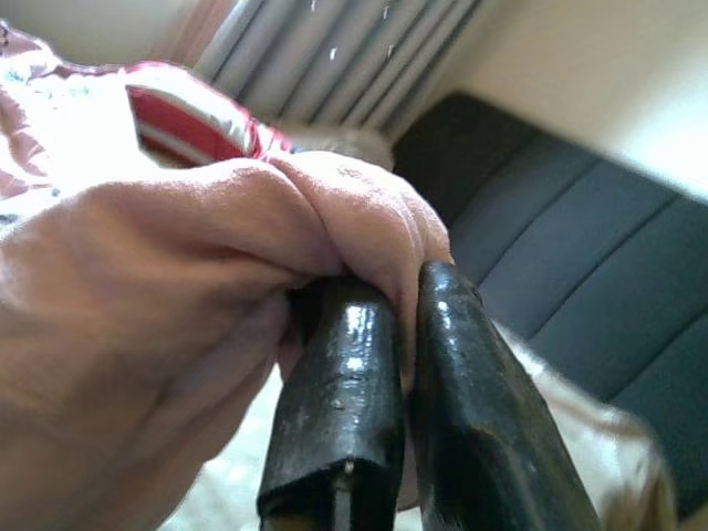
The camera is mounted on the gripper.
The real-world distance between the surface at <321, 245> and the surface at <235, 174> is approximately 2.0 cm.
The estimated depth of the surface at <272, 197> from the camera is 7.7 cm.
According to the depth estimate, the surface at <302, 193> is 7.8 cm from the camera.
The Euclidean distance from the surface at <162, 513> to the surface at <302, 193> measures 8.5 cm.
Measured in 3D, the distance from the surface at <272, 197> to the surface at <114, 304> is 3.5 cm.
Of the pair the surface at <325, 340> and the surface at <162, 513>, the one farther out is the surface at <162, 513>.
